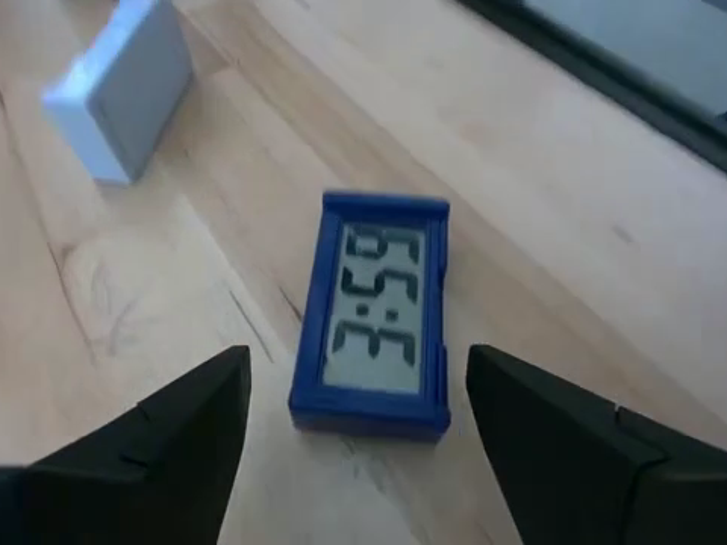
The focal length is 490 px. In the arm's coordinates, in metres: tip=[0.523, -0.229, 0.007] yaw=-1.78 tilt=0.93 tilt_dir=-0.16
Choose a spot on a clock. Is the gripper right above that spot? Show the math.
Clock: pixel (376, 329)
Spot straight below the gripper: (363, 367)
Error right in the image ≈ 0.003 m
Error up in the image ≈ 0.010 m
Image right, in the arm's axes = (cos(yaw), sin(yaw)) = (cos(-1.78), sin(-1.78)) = (-0.208, -0.978)
Image up, in the arm's axes = (-sin(yaw), cos(yaw)) = (0.978, -0.208)
Move = error right × image right + error up × image up = 0.003 × (-0.208, -0.978) + 0.010 × (0.978, -0.208) = (0.009, -0.005) m
Goal = tip + move = (0.523, -0.229) + (0.009, -0.005) = (0.532, -0.234) m
Distance to move = √(0.009² + (-0.005)²) = 0.010 m
Lined up (within 0.02 m)? 0.010 < 0.02, so yes
